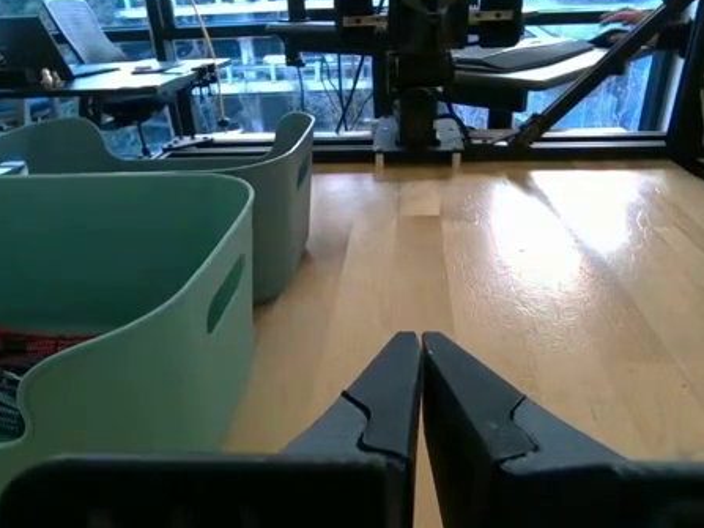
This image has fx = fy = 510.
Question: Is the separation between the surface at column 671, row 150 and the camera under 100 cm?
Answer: Yes

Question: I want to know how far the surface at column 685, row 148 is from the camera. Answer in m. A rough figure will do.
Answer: 0.68

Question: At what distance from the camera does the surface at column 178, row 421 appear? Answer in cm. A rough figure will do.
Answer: 22

